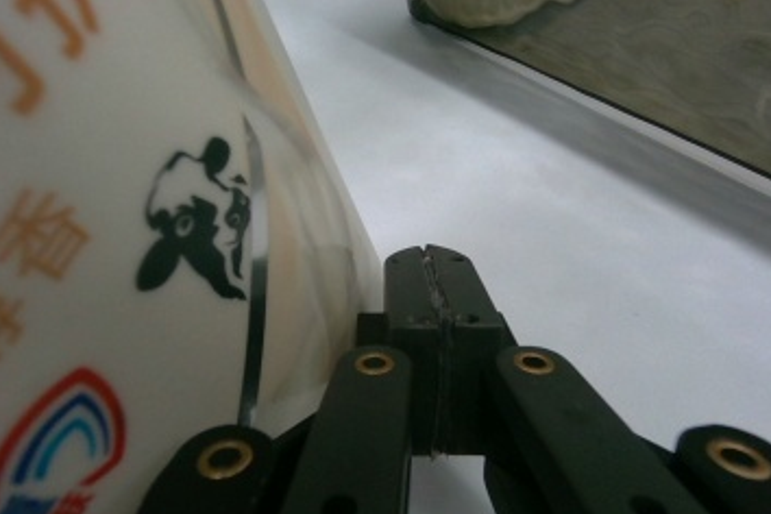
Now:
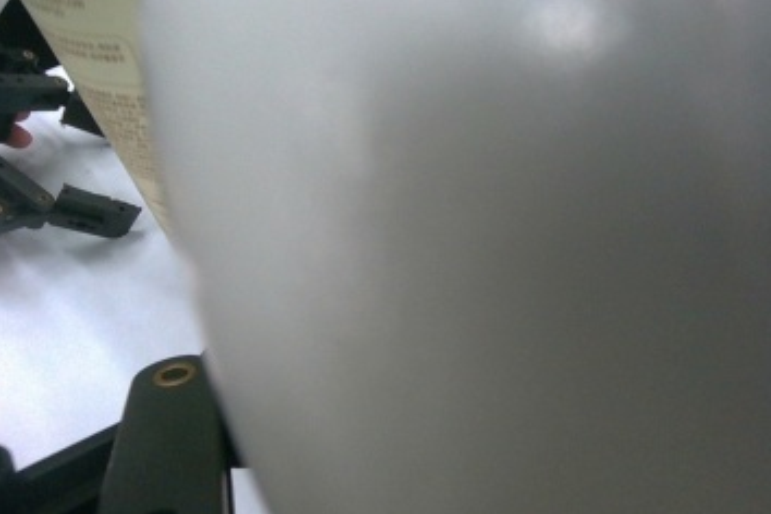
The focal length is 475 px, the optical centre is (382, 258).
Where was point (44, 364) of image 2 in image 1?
out of view
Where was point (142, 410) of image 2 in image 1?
on the gripper
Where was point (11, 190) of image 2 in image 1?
moved
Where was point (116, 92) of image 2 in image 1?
moved
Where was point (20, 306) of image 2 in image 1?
out of view
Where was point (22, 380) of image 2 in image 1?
out of view
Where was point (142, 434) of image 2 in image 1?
on the gripper
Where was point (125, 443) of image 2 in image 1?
on the gripper
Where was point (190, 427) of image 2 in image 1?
on the gripper
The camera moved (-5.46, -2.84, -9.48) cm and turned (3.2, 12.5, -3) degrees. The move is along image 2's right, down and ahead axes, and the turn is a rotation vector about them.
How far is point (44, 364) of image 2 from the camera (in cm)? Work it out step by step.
In image 1: out of view, so can't triangulate
Depth by eye: about 23.0 cm
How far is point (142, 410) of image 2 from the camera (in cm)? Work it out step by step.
In image 1: it moves with the camera, so can't triangulate
Depth by eye: about 6.6 cm
